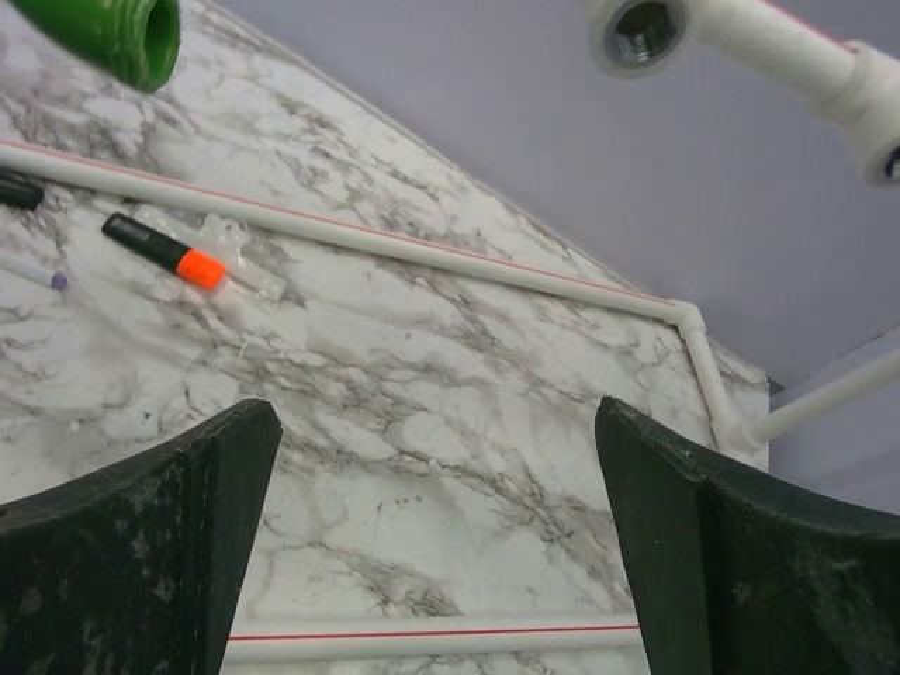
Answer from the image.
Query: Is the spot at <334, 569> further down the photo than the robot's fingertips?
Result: Yes.
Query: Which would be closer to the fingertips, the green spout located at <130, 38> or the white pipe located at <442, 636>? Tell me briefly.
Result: Should be the green spout.
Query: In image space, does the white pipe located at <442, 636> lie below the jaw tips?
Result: Yes.
